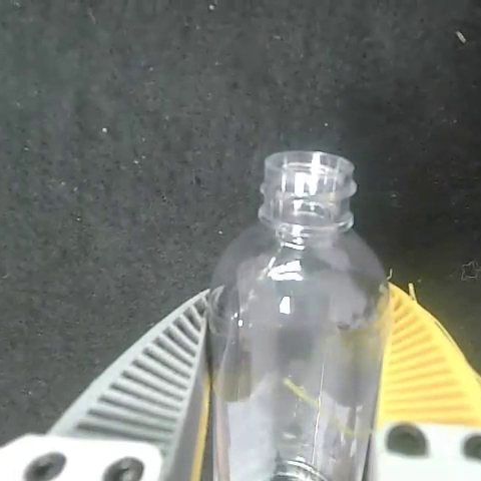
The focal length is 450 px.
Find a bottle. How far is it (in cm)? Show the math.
Position in the image: (300, 318)
Edges: (208, 316), (389, 316)
Size in the image = 389 - 208 = 181 px
Physical size ≈ 4.3 cm
Distance from the camera = focal length * physical size / size in the image = 450 * 4.3 / 181 = 10.7 cm
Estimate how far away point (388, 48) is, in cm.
11.6
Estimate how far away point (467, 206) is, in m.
0.132
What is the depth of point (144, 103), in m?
0.125
